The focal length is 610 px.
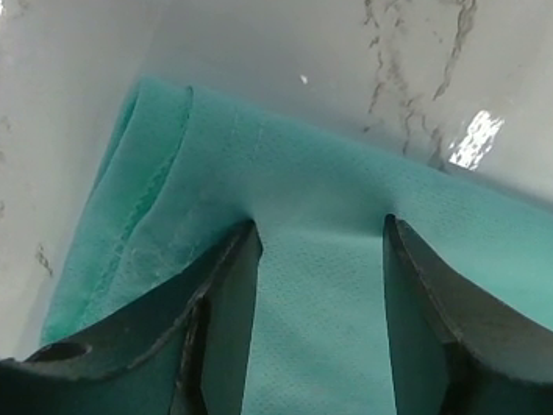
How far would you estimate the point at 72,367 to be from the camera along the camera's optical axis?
7.1 centimetres

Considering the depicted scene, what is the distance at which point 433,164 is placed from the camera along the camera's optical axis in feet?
0.518

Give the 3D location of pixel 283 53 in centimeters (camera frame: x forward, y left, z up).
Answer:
(13.3, -0.2, 3.4)

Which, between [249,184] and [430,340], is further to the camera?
[249,184]

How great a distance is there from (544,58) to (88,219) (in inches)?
4.65

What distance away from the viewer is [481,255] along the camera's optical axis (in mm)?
172

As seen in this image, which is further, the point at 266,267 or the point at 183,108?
the point at 266,267

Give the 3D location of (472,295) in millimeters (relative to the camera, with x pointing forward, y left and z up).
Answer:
(100, -32, -14)

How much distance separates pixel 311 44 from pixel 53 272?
3.14 inches

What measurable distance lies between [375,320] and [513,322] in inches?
3.53

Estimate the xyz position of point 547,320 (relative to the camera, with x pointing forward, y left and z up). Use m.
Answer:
(0.191, -0.086, -0.036)

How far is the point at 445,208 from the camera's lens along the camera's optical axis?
16.2cm

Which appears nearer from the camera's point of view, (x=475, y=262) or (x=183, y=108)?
(x=183, y=108)

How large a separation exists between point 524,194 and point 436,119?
0.133 feet

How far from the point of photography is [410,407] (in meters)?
0.110

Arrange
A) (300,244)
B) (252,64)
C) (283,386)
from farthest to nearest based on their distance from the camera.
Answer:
(283,386)
(300,244)
(252,64)

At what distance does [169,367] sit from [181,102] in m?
0.070

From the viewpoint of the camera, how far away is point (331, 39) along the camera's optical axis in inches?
5.29

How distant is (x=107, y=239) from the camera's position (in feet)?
0.474

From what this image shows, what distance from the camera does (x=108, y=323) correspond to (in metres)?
0.091

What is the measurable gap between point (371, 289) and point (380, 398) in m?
0.042

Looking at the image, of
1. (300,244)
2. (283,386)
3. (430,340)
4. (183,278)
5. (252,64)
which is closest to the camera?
(430,340)

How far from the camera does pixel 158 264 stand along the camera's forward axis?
15.0 cm
